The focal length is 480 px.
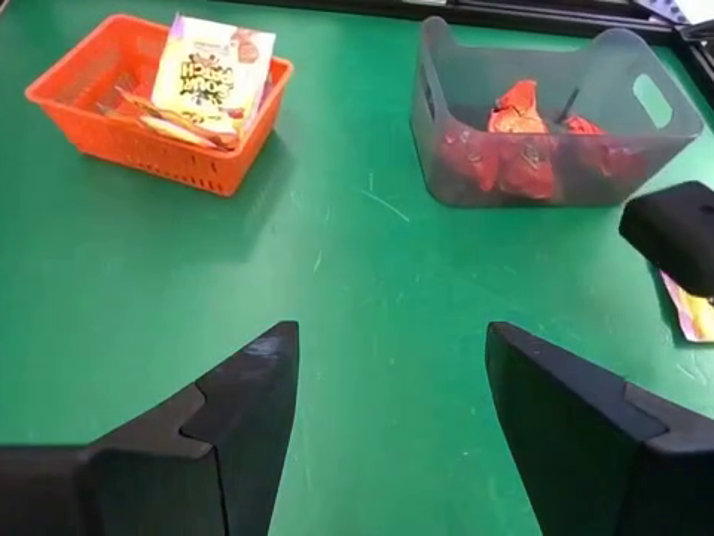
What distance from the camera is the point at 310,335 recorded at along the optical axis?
1.004 ft

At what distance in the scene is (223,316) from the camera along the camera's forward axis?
1.006 ft

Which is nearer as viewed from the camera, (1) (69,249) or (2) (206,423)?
(2) (206,423)

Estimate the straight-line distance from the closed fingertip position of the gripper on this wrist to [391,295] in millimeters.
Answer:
221

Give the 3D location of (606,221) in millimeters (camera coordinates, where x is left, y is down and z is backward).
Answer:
(-203, -38, -392)

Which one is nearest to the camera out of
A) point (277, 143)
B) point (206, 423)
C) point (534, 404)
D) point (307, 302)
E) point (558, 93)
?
point (206, 423)

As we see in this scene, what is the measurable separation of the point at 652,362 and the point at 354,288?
20.7 centimetres

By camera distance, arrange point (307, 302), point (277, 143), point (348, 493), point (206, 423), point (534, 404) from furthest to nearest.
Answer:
1. point (277, 143)
2. point (307, 302)
3. point (348, 493)
4. point (534, 404)
5. point (206, 423)

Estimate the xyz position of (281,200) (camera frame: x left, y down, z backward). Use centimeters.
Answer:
(5.7, -5.1, -36.6)

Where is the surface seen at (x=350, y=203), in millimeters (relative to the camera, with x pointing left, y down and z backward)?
(5, -50, -372)

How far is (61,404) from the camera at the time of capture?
266mm

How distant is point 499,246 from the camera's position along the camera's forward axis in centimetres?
36.4

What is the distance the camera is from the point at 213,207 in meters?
0.355

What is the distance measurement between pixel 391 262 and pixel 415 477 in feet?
0.470

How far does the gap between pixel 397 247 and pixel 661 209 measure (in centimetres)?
16.9

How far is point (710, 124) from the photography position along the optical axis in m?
0.486

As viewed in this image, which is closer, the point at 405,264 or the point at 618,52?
the point at 405,264

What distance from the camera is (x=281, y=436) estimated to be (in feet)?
0.287

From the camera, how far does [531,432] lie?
87mm

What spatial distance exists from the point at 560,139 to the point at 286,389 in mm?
301

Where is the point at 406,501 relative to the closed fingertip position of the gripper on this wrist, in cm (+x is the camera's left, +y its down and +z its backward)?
(-1.6, 10.6, -14.9)

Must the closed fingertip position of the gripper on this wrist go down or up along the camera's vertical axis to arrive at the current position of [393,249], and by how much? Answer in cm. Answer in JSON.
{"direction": "up", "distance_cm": 3.2}

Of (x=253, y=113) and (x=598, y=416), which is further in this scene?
(x=253, y=113)

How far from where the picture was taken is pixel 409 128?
43.0 cm

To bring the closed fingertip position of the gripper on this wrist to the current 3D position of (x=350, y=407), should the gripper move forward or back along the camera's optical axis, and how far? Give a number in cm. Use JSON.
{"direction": "forward", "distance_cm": 17.4}

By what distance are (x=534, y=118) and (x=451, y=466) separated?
298 millimetres

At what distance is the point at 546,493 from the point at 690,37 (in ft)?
2.133
